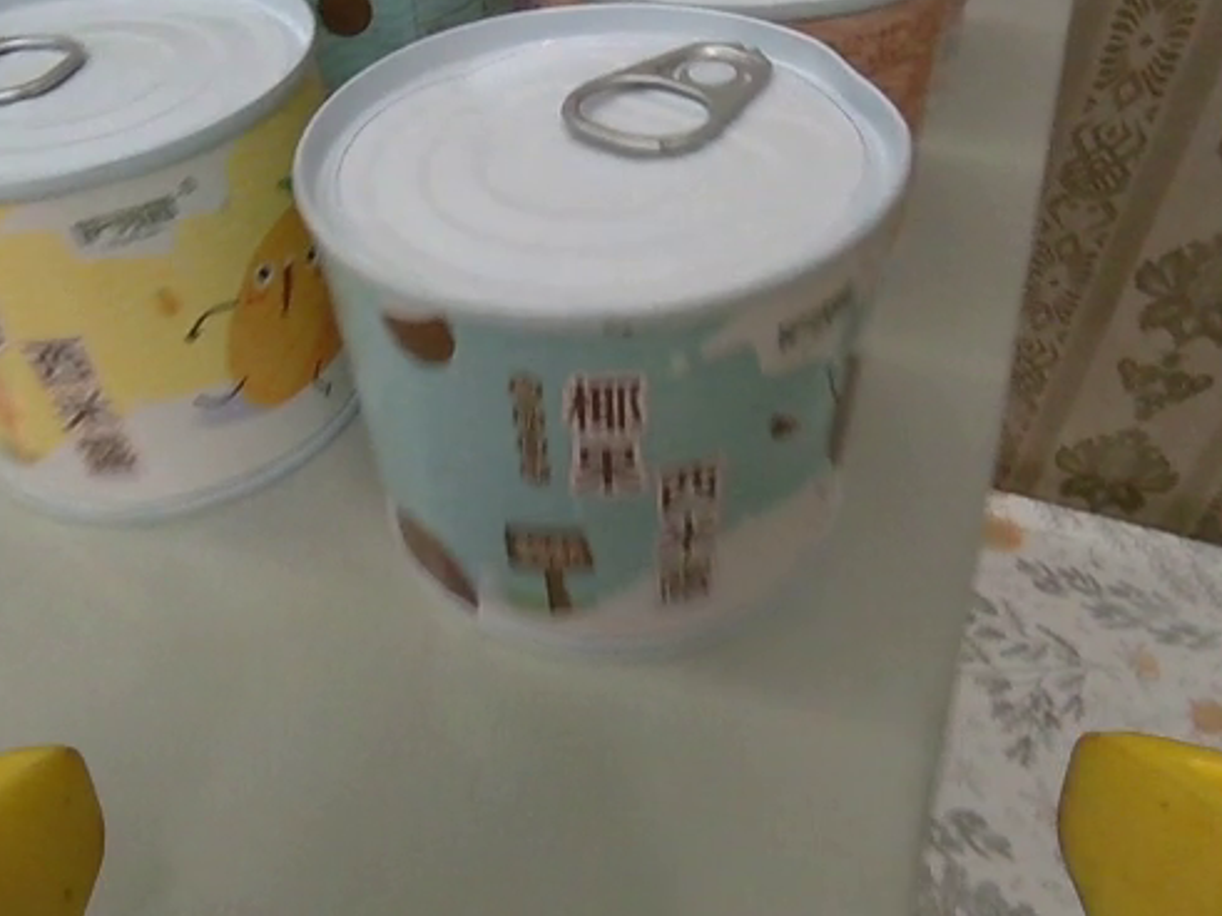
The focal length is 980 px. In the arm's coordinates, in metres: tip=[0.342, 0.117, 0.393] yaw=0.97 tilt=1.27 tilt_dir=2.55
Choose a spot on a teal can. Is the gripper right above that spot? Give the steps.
Teal can: at (611, 319)
Going straight down, the gripper lands at: (589, 907)
Offset right in the picture ≈ 0.004 m
Offset up in the picture ≈ 0.032 m
Picture right, in the arm's axes = (cos(yaw), sin(yaw)) = (cos(0.97), sin(0.97)) = (0.565, 0.825)
Picture up, in the arm's axes = (-sin(yaw), cos(yaw)) = (-0.825, 0.565)
Move = offset right × picture right + offset up × picture up = 0.004 × (0.565, 0.825) + 0.032 × (-0.825, 0.565) = (-0.024, 0.021) m
New position = tip + move = (0.342, 0.117) + (-0.024, 0.021) = (0.318, 0.138) m
Length of the move = √((-0.024)² + 0.021²) = 0.032 m
Lined up (within 0.02 m)? 0.032 ≥ 0.02, so no
